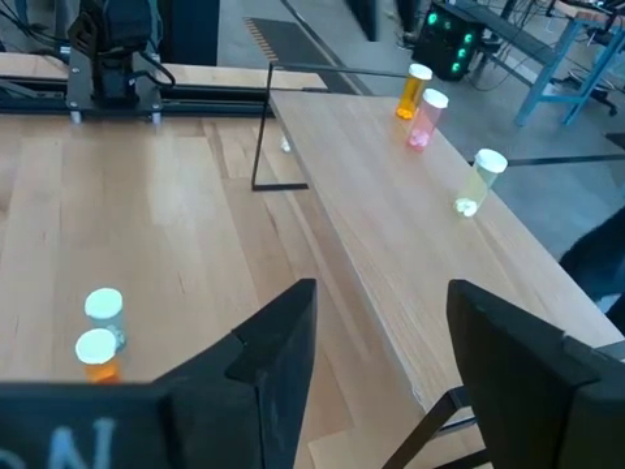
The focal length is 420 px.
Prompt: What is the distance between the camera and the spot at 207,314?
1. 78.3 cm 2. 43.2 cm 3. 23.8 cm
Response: 2

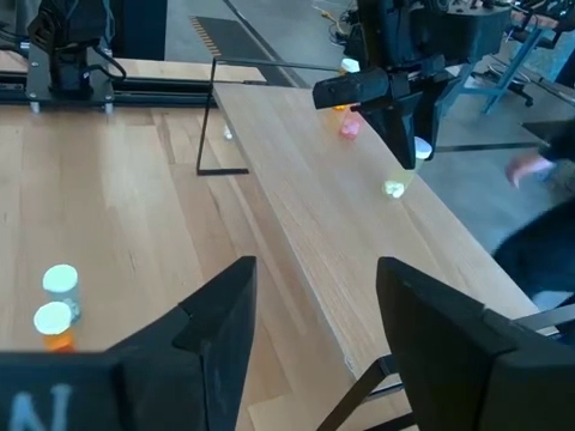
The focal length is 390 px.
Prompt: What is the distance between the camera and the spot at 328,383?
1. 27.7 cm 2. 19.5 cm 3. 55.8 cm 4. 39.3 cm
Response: 4

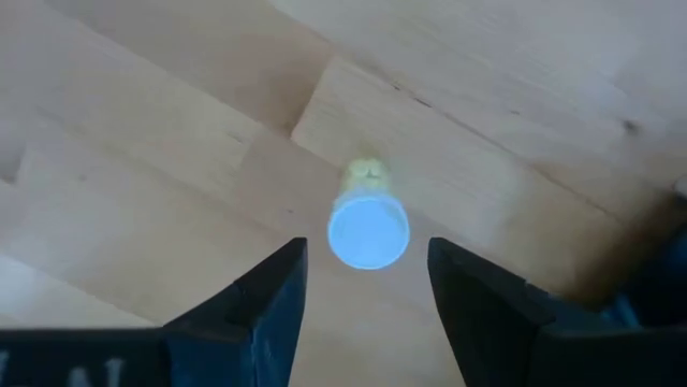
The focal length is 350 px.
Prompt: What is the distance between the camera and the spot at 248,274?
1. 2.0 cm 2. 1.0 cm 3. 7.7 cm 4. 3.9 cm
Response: 3

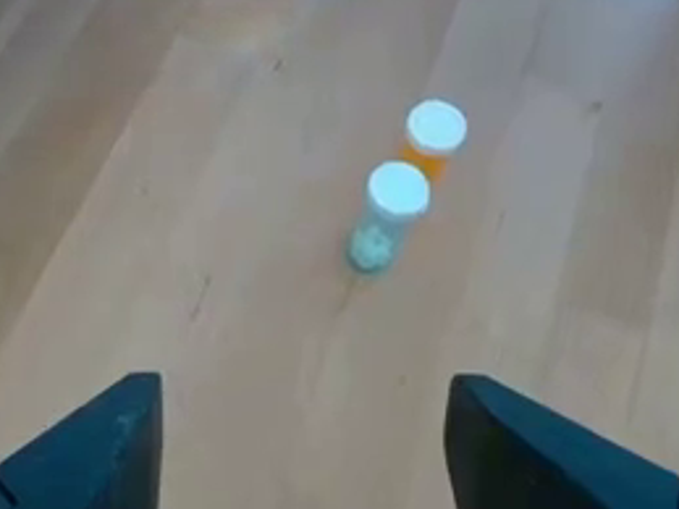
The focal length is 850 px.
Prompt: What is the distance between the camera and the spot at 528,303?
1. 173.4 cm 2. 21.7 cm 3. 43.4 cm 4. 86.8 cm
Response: 3

